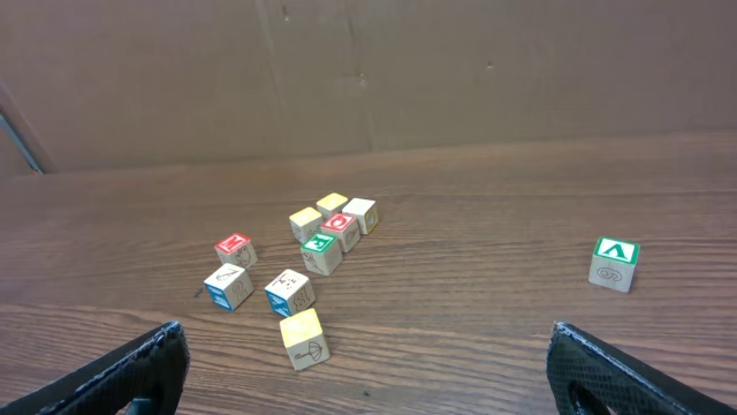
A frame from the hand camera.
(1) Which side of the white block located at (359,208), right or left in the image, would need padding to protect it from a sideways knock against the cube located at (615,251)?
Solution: right
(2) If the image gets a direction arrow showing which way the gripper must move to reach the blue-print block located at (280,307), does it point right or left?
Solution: left
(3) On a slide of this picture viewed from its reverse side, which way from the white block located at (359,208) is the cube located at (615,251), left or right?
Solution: left
